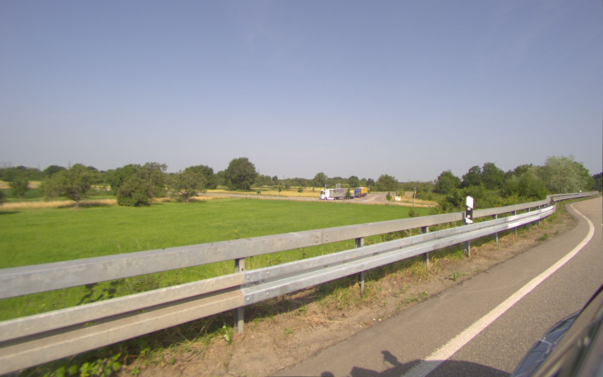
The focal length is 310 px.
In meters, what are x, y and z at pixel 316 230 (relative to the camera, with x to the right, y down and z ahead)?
(2.56, 6.02, 42.61)

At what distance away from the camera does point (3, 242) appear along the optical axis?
3042 centimetres

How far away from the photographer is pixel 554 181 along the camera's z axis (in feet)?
165

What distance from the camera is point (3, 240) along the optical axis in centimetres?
3092

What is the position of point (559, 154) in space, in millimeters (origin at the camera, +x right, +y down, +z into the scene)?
(45340, -5077, 53986)

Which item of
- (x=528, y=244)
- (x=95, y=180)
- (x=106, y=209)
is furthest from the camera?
(x=95, y=180)

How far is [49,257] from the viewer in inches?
996

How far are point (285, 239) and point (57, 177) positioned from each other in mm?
53046

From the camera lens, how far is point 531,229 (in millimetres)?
11027

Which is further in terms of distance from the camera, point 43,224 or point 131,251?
point 43,224

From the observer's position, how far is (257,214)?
208 ft

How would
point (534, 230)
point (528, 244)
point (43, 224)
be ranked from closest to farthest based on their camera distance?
1. point (528, 244)
2. point (534, 230)
3. point (43, 224)

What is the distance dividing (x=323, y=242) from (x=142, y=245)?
19183mm

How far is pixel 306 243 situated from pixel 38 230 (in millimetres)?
32645

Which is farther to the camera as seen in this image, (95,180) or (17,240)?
(95,180)

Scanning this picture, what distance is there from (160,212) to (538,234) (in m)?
60.2

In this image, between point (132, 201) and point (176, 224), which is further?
point (132, 201)

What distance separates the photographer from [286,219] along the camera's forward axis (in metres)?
56.8

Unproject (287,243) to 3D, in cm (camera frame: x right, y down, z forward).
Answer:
(-108, 625, 3476)

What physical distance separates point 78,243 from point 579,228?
37995 millimetres

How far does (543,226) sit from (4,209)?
7968cm

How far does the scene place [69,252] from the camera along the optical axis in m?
27.3

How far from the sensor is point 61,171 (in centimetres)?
6179
